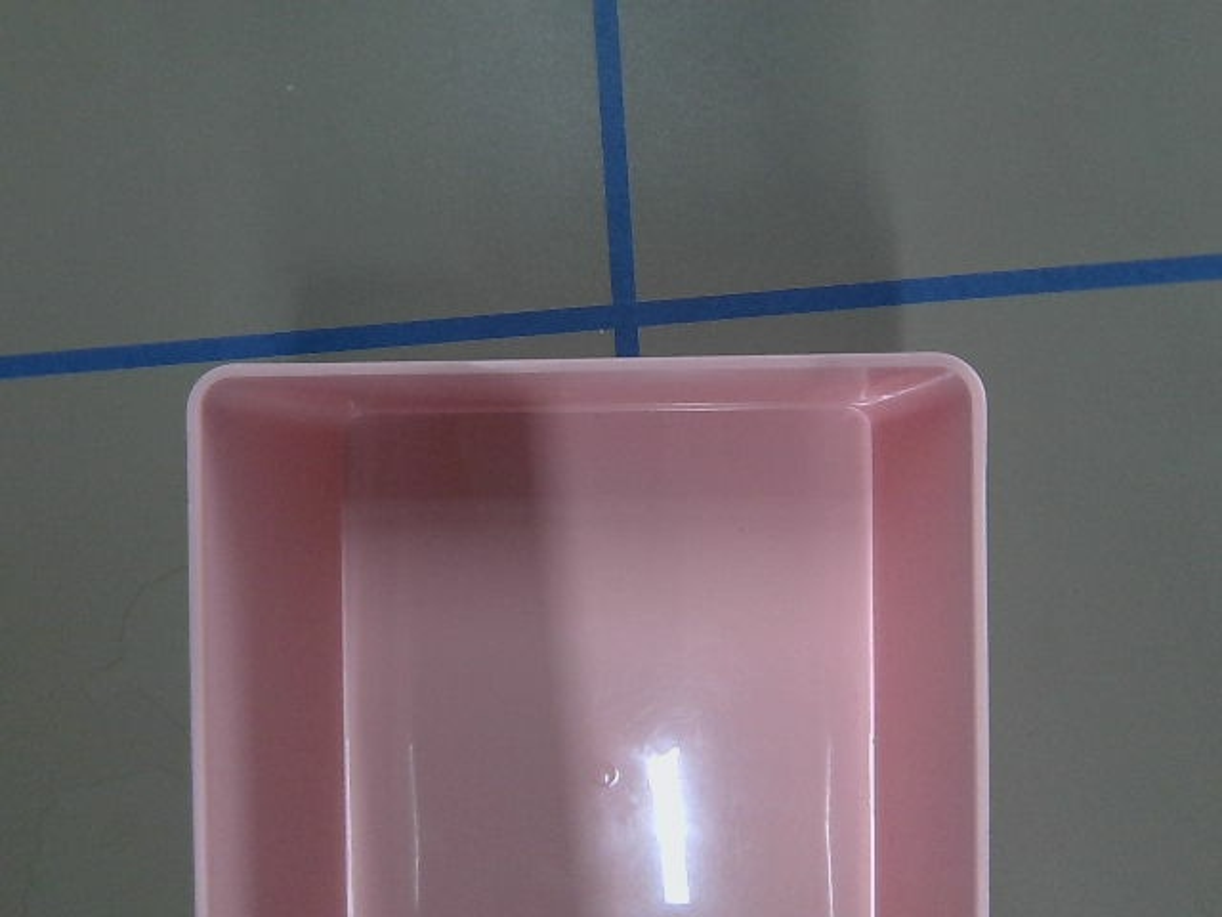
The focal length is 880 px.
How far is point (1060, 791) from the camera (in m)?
0.357
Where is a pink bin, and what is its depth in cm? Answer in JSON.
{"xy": [566, 639], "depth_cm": 36.8}
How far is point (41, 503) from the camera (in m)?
0.389
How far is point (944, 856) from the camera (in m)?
0.288
